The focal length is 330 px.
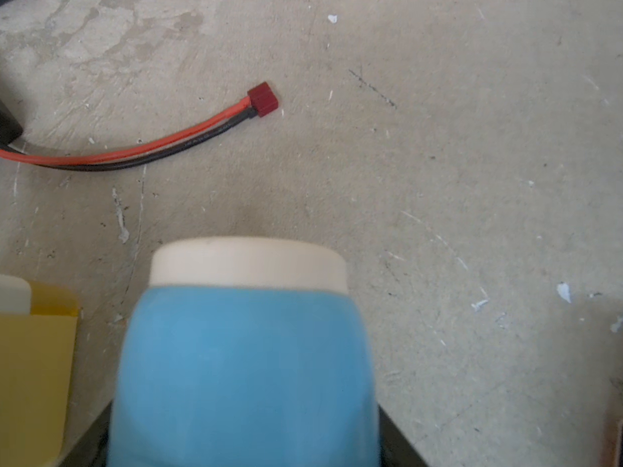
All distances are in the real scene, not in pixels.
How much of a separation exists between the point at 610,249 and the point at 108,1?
276 millimetres

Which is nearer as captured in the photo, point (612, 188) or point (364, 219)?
point (364, 219)

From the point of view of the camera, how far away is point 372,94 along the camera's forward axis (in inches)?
7.04

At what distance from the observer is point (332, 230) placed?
0.157 m

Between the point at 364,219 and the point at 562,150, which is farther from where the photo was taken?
the point at 562,150

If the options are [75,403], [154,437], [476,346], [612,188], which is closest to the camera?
[154,437]

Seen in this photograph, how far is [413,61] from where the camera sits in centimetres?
18.8

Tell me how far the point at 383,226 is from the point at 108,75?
15.7 cm

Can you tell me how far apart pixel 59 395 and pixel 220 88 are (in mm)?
146

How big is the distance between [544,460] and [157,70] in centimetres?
23.0

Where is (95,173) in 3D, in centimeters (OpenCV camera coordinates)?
(-10.3, -2.7, 14.3)

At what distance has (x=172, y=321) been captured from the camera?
58 mm

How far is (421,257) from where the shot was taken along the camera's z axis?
0.161 m

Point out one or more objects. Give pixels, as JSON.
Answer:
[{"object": "blue sharpener", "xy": [241, 377]}]

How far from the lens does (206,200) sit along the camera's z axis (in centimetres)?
15.0

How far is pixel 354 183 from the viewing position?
16.4cm

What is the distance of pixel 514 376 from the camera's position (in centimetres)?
15.5

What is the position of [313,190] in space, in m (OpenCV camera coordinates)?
(0.000, -0.019, 0.160)
